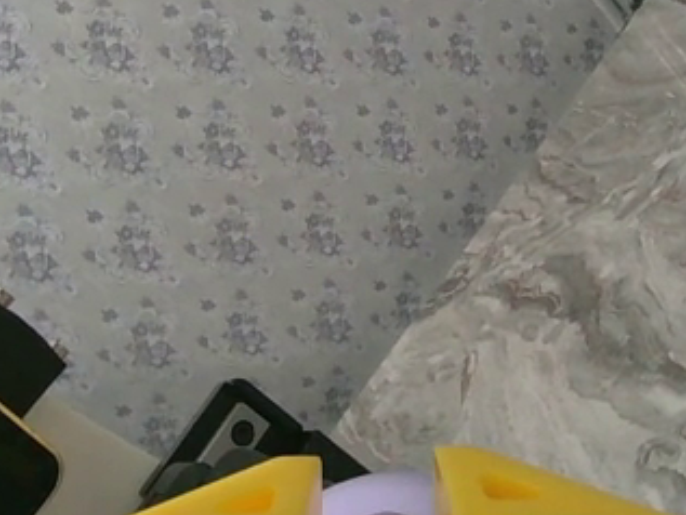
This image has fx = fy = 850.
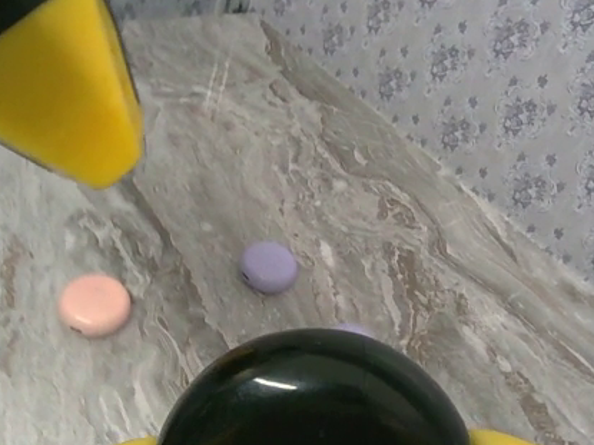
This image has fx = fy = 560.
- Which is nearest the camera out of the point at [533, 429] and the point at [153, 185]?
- The point at [533, 429].
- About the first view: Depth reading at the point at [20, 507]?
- Roughly 0.173 meters.
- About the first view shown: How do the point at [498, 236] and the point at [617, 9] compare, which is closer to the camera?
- The point at [498, 236].
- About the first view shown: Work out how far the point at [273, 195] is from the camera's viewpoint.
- Roughly 0.786 meters.
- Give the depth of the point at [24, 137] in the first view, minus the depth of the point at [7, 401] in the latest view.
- 0.345 meters.
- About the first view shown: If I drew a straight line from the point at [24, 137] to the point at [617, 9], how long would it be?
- Roughly 0.625 meters.
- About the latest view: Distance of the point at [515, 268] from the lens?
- Roughly 0.599 meters.
